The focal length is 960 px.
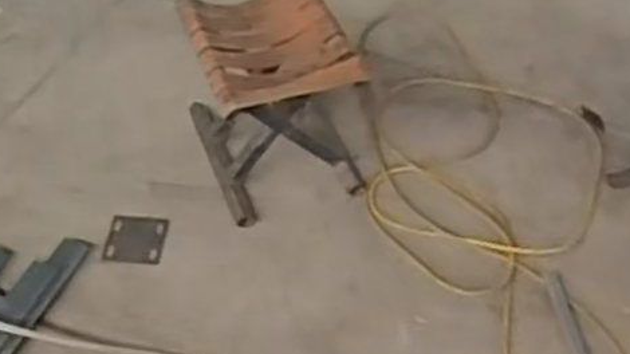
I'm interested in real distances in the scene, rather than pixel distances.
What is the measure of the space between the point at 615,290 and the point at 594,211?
177mm

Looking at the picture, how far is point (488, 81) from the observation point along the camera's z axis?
6.646ft

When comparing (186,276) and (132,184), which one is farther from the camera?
(132,184)

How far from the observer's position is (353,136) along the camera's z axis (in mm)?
1847

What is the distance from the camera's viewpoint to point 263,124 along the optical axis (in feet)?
5.626

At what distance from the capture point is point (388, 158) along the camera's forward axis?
6.020 ft

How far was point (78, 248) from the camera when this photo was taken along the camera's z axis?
1703mm

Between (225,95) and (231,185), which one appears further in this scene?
(231,185)

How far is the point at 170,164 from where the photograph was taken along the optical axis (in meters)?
1.828

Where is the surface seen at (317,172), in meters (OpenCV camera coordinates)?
(0.003, -0.009, 1.764)

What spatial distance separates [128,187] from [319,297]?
44.9cm

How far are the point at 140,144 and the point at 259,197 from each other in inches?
12.05

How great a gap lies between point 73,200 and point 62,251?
0.127 meters

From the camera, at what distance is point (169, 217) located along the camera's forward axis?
1.742 metres

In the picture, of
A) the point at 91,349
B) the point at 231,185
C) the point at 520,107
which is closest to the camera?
the point at 91,349

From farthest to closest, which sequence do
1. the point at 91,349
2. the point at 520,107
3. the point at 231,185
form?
1. the point at 520,107
2. the point at 231,185
3. the point at 91,349

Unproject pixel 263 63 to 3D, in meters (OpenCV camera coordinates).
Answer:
(-0.089, -0.196, 1.652)

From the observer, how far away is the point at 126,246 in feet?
5.595

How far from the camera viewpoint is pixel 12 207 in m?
1.747

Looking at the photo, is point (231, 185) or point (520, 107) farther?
point (520, 107)

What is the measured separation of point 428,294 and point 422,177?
270 millimetres

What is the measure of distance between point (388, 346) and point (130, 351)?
410 millimetres

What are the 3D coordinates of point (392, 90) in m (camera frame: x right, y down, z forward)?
(0.156, -0.177, 1.967)
